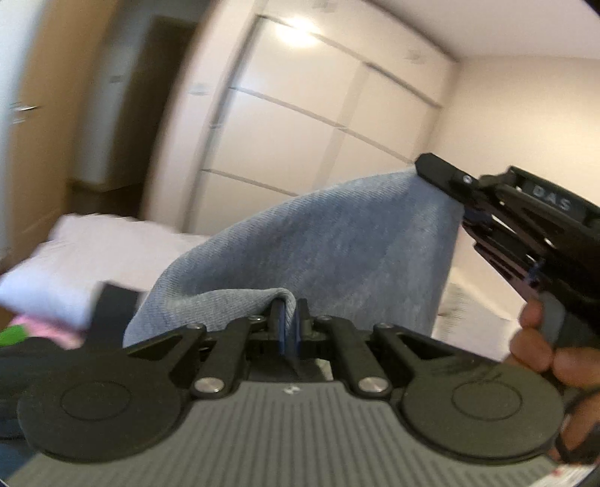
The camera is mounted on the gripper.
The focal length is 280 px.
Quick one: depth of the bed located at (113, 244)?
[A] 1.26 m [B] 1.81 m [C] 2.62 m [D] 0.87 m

[D]

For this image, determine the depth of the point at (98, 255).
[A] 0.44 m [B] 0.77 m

[B]

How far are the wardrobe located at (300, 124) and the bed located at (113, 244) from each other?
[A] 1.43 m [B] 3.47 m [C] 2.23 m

[A]

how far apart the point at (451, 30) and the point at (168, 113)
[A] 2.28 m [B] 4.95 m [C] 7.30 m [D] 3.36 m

[A]

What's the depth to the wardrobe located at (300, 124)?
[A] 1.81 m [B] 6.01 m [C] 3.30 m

[A]

